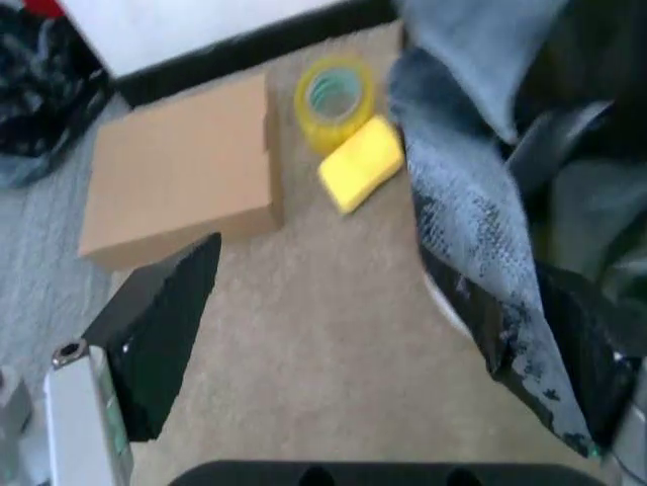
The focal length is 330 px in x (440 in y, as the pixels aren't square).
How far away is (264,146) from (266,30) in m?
0.192

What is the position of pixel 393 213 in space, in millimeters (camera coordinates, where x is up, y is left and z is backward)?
(32, -97, -448)

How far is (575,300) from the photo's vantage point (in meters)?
0.085

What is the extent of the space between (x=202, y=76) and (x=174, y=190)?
8.37 inches

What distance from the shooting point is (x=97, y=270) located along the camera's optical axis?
1.723 ft

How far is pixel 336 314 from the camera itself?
0.419m

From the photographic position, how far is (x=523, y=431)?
34.2 cm

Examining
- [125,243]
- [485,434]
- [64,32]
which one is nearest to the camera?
[485,434]

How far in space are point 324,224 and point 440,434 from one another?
241 millimetres

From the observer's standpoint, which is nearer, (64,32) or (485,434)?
(485,434)

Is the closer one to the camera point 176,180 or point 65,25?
point 176,180

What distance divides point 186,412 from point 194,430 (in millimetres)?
21

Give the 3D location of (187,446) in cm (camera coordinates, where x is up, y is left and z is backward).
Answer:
(-18.6, 16.7, -40.3)

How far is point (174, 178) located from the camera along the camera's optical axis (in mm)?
473

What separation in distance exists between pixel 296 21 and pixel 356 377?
43.4cm

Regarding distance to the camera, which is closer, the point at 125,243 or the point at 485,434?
the point at 485,434

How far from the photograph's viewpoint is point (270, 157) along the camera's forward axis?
1.515ft

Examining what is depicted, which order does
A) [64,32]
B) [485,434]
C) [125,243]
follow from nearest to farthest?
[485,434], [125,243], [64,32]

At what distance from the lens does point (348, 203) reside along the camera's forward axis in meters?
0.445

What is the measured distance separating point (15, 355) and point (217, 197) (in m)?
0.374

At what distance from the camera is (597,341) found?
3.04 inches

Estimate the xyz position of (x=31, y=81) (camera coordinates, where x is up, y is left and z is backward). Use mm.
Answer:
(225, 538, -600)

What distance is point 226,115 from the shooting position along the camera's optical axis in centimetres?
48.7
